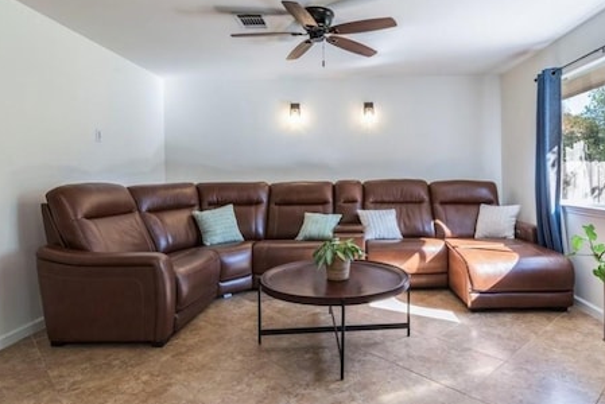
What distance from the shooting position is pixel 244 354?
261 centimetres

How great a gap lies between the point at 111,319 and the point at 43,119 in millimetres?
1717

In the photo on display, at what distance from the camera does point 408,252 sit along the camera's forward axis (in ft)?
12.2

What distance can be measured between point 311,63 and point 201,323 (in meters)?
2.95

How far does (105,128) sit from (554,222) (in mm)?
4451

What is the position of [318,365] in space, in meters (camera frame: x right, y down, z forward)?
(0.12, 1.00, 2.41)

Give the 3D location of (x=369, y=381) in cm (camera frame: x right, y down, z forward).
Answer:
(39, 101, 218)

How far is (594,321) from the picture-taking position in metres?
2.79

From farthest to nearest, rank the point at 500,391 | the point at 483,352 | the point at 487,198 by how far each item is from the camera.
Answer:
the point at 487,198, the point at 483,352, the point at 500,391

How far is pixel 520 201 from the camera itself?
424 cm

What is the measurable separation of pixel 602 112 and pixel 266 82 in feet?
12.7

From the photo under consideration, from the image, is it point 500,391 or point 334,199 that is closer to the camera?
point 500,391

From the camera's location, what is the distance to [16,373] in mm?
2538

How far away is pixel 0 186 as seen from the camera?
9.40ft

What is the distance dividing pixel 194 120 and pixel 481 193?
12.7 ft

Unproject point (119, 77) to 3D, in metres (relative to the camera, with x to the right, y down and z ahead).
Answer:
(-1.97, -1.37, 4.19)

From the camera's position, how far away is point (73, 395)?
2.26 meters

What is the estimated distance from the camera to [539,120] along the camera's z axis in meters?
3.40

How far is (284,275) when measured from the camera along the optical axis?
2.79 meters

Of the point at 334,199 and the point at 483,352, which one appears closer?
the point at 483,352

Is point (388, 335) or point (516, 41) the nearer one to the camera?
point (388, 335)

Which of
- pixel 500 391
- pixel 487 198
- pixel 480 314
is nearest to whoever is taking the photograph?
pixel 500 391

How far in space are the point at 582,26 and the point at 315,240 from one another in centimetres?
318
